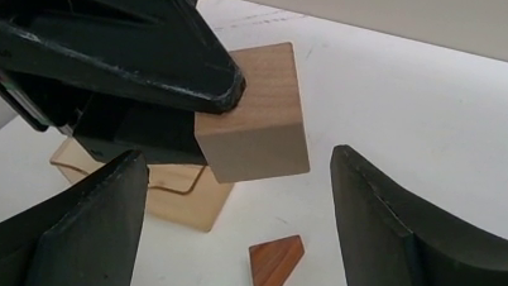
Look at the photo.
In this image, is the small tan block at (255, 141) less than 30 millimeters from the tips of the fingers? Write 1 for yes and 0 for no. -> 1
